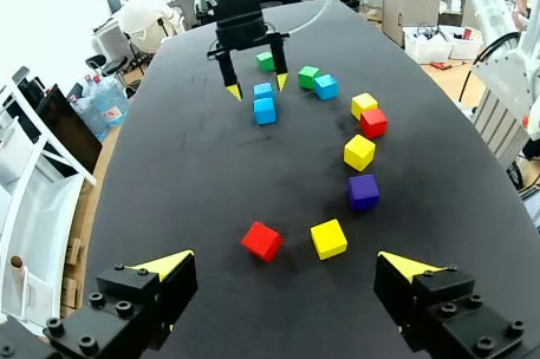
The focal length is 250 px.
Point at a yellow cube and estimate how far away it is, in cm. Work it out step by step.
Pixel: (329, 239)
Edges: (314, 244), (343, 234)
Apparent size = √((343 - 314)² + (244 - 234)²) = 31 px
Physical size ≈ 3.2 cm
Distance = focal length · physical size / apparent size = 250 · 3.2 / 31 = 25.8 cm
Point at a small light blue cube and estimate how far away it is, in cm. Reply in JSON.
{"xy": [264, 105], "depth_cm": 39.1}
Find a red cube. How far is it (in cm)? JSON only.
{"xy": [261, 241], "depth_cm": 25.4}
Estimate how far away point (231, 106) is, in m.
0.449
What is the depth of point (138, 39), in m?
1.707
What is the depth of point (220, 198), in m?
0.330
